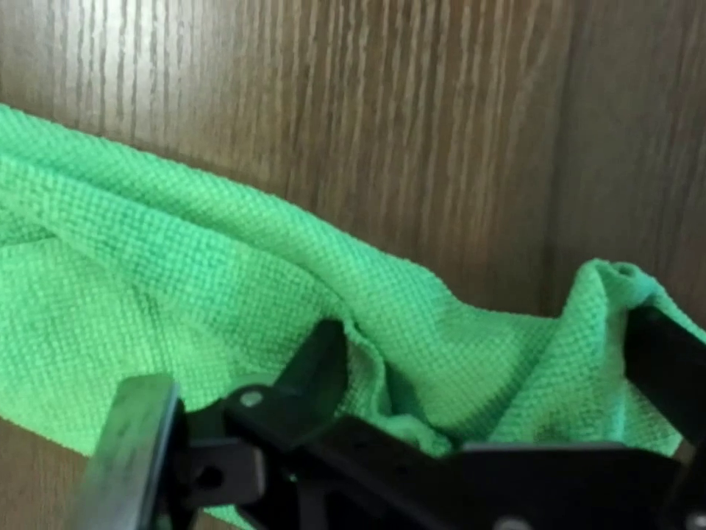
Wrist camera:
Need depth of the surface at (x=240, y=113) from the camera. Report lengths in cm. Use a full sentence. Looking through the camera, the surface at (x=240, y=113) is about 14.8 cm away.
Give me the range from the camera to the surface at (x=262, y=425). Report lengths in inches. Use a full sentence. The surface at (x=262, y=425) sits 4.1 in from the camera.
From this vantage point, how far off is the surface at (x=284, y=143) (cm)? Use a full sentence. Looking through the camera, the surface at (x=284, y=143) is about 15.0 cm away.
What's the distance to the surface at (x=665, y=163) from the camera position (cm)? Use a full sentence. Seen from the camera, the surface at (x=665, y=163) lies at a depth of 15.3 cm.
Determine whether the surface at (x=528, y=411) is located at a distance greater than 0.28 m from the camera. No
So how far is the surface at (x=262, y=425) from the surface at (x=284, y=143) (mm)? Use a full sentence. distance from the surface at (x=262, y=425) to the surface at (x=284, y=143) is roughly 79 mm
